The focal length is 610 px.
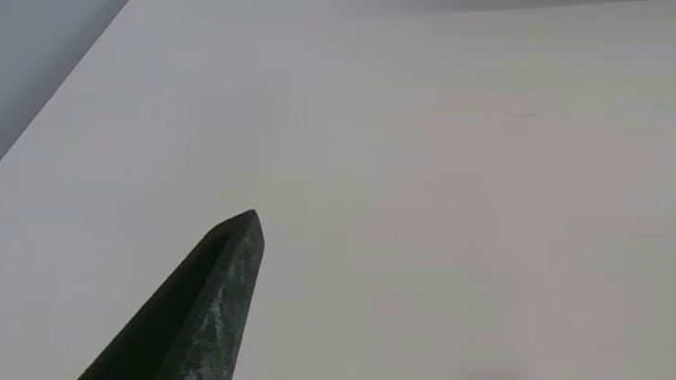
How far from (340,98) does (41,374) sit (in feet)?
0.651

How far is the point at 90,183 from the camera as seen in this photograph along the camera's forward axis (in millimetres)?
323

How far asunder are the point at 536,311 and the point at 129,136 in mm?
243

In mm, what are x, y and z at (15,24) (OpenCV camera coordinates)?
(-187, -96, 401)

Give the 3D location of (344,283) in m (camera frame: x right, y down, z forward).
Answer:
(0.003, 0.037, 0.239)

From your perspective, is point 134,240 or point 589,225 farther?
point 134,240

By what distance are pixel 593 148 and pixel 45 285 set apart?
0.250m

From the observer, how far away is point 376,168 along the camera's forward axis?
11.56 inches

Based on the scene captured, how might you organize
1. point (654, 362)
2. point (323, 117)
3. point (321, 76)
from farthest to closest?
1. point (321, 76)
2. point (323, 117)
3. point (654, 362)

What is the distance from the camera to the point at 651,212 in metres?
0.237

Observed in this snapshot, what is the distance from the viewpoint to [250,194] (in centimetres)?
29.5

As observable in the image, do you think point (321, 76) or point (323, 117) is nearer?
point (323, 117)

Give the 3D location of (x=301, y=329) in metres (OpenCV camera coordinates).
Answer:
(-0.013, 0.052, 0.225)

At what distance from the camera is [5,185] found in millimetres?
334

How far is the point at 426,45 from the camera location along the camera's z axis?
0.382m

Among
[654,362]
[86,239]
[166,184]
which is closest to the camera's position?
[654,362]

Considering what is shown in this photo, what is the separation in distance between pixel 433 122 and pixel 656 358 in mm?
169

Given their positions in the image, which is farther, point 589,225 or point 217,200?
point 217,200

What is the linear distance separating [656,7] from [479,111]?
16.6cm

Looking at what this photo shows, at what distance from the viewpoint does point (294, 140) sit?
32.4cm

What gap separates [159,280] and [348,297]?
0.081 metres

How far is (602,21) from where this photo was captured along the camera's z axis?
37.2 centimetres

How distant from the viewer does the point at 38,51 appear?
0.419 meters
